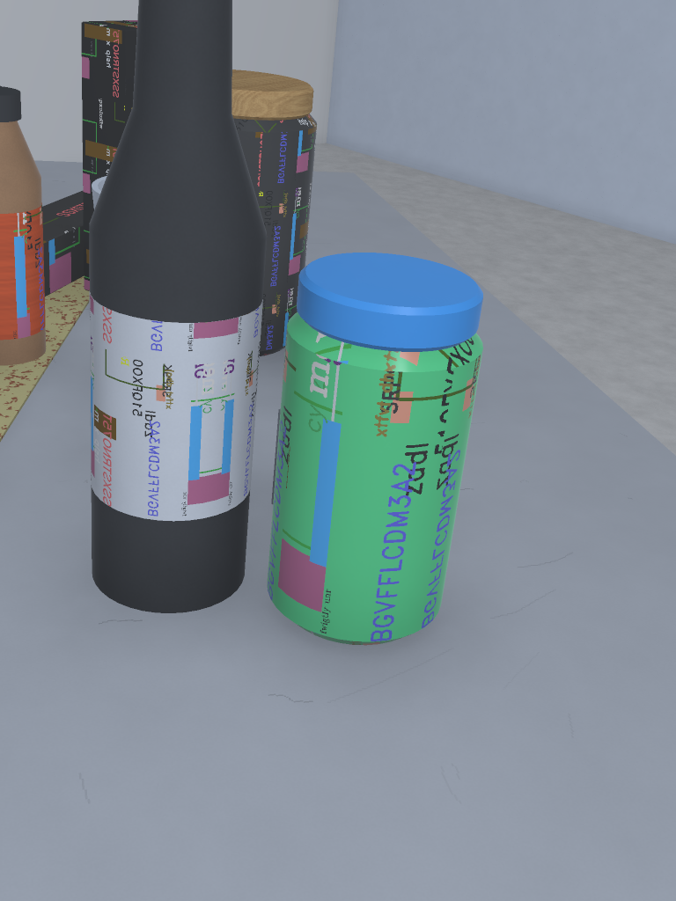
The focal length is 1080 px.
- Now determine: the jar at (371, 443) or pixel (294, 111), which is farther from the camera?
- pixel (294, 111)
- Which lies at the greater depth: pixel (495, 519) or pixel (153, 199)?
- pixel (495, 519)
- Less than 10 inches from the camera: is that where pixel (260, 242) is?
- no
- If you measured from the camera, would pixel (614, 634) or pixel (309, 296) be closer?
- pixel (309, 296)
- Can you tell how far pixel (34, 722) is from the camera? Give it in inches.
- 14 inches
